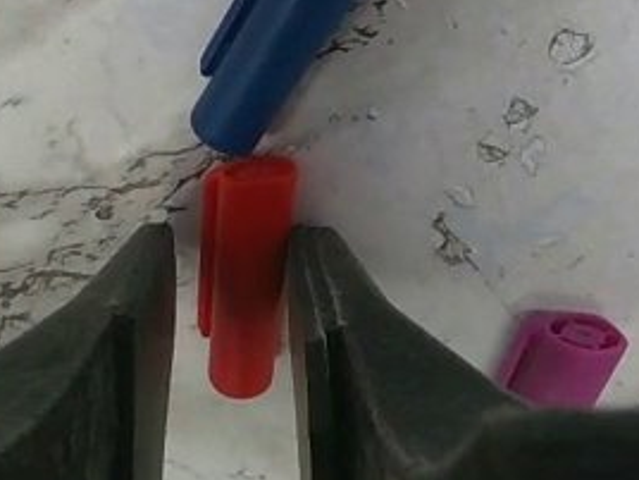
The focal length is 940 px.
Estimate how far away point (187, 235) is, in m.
0.155
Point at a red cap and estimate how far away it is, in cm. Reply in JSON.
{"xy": [246, 268], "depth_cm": 14.6}
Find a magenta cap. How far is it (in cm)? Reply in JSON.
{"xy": [563, 354], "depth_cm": 13.9}
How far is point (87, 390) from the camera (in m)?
0.084
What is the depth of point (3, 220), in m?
0.161
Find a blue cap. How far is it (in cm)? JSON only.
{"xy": [296, 10], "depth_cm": 12.6}
